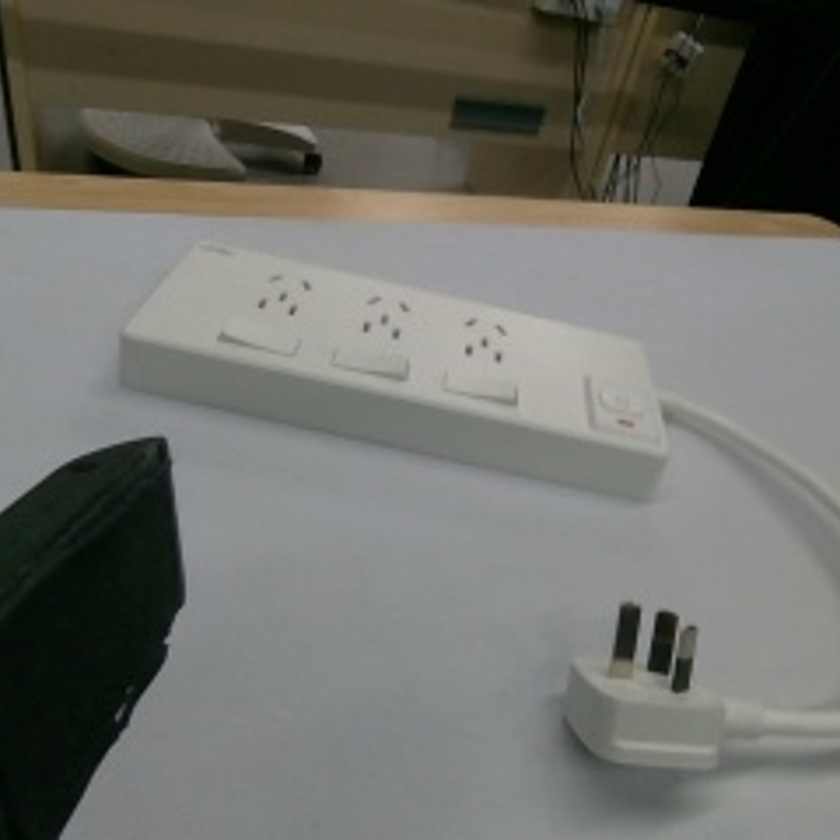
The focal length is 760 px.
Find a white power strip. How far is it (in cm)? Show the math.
Pixel: (285, 341)
Edge pixels: (140, 308), (662, 424)
Size in the image = √((662 − 140)² + (424 − 308)²) = 535 px
Actual size ≈ 21.2 cm
Distance = focal length × actual size ÷ size in the image = 760 × 21.2 ÷ 535 = 30.1 cm
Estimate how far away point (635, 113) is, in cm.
170.0
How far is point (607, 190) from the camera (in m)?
1.805
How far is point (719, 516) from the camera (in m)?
0.310
